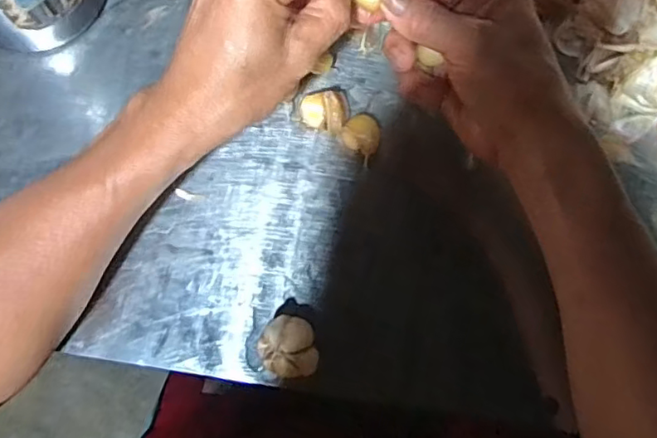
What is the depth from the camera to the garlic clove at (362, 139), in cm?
40.3
